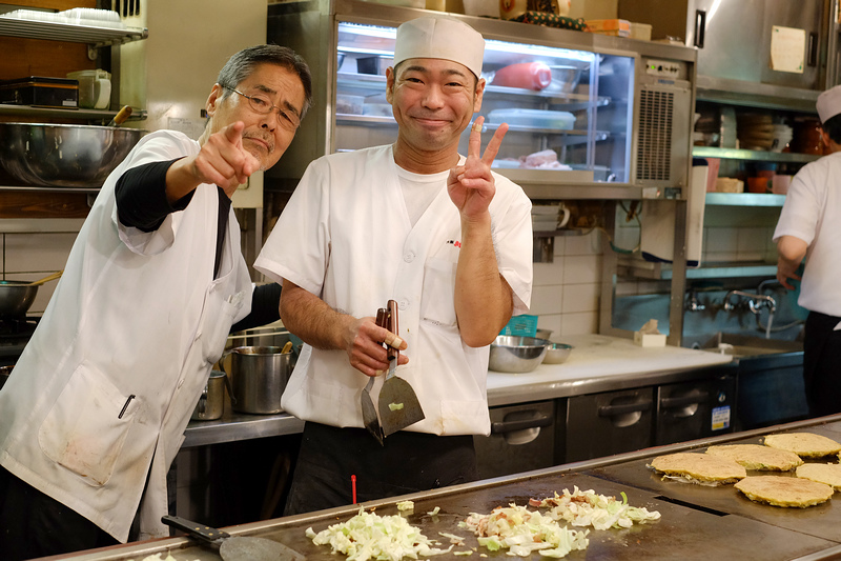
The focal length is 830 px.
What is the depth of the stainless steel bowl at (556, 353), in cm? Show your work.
Endpoints: (542, 362), (572, 346)
Actual size ≈ 15.0 cm
Apparent size = √((572 − 542)² + (362 − 346)²) = 34 px
Depth = focal length × actual size / apparent size = 830 × 15.0 / 34 = 366.2 cm
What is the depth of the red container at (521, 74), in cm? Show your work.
Endpoints: (495, 72), (551, 79)
Actual size ≈ 25.5 cm
Apparent size = √((551 − 495)² + (79 − 72)²) = 56 px
Depth = focal length × actual size / apparent size = 830 × 25.5 / 56 = 377.9 cm
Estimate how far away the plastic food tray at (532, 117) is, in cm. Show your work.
Endpoints: (488, 115), (574, 121)
Actual size ≈ 39.7 cm
Apparent size = √((574 − 488)² + (121 − 115)²) = 86 px
Depth = focal length × actual size / apparent size = 830 × 39.7 / 86 = 383.2 cm
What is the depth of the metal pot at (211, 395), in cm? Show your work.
Endpoints: (223, 371), (202, 421)
Actual size ≈ 17.4 cm
Apparent size = √((223 − 202)² + (421 − 371)²) = 54 px
Depth = focal length × actual size / apparent size = 830 × 17.4 / 54 = 267.4 cm
